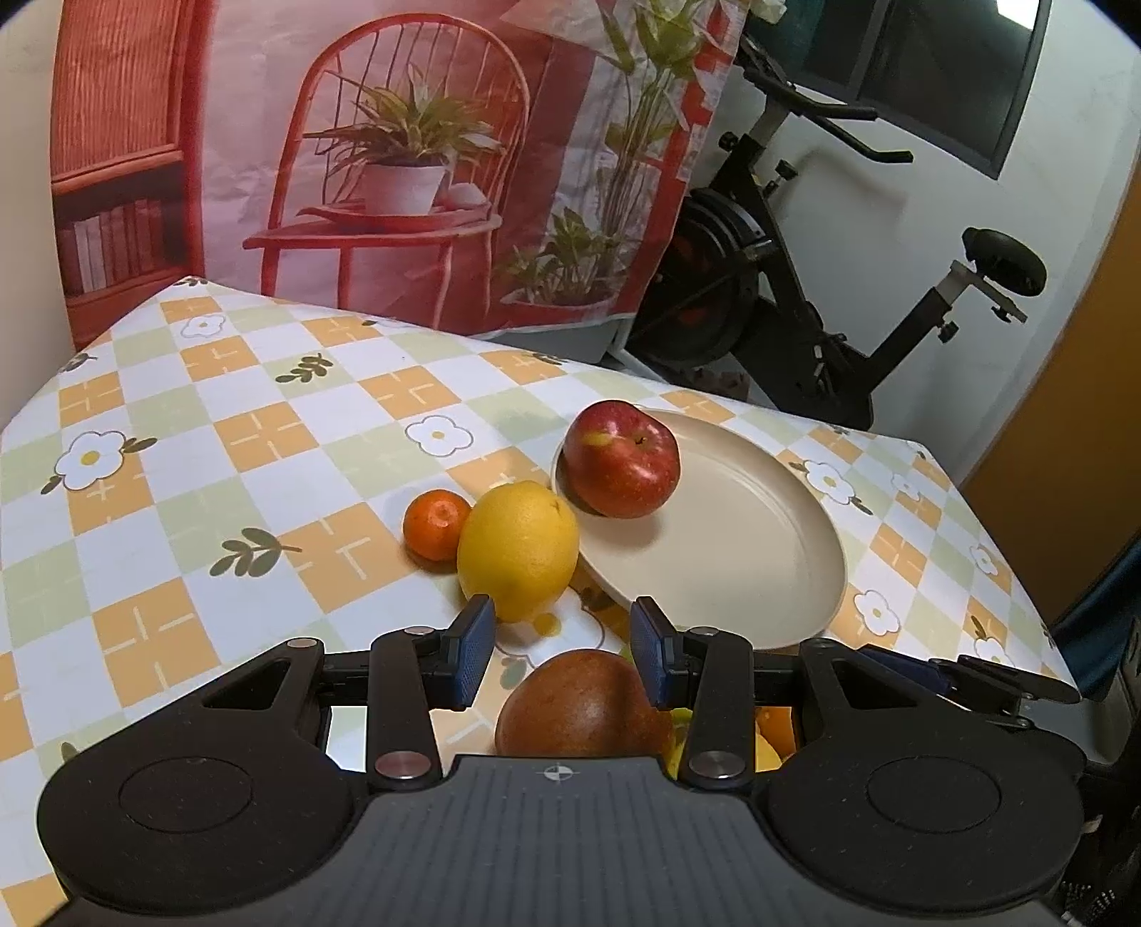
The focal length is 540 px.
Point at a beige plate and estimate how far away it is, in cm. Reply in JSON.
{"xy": [742, 552], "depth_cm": 32.3}
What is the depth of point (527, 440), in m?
0.360
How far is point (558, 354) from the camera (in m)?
1.254
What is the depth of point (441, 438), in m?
0.338
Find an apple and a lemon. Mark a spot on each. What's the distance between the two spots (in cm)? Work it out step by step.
Apple: pixel (620, 455), depth ≈ 28.1 cm
Lemon: pixel (517, 555), depth ≈ 22.7 cm
Difference across the image ≈ 6.8 cm
Depth difference = 28.1 - 22.7 = 5.4 cm
Total distance = √(difference across the image² + depth difference²) = √(6.8² + 5.4²) = 8.7 cm
